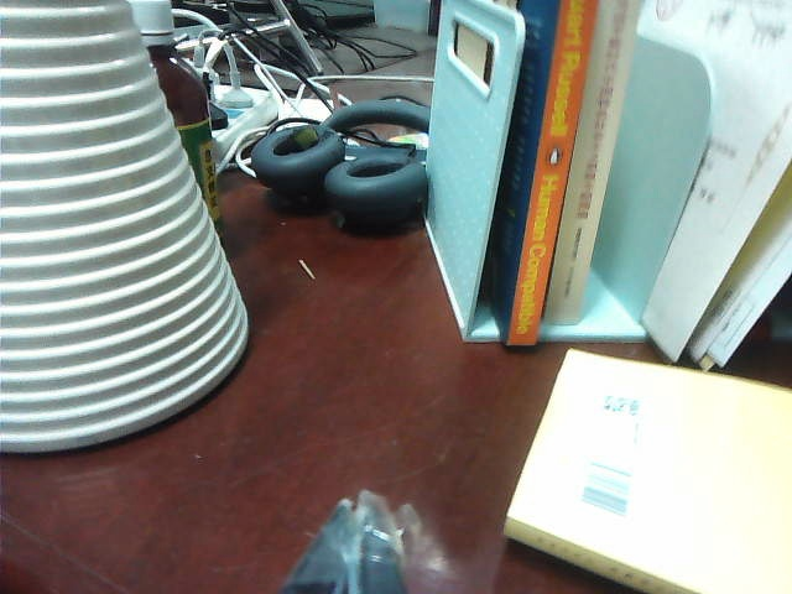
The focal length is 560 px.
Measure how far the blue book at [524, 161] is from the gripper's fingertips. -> 236 mm
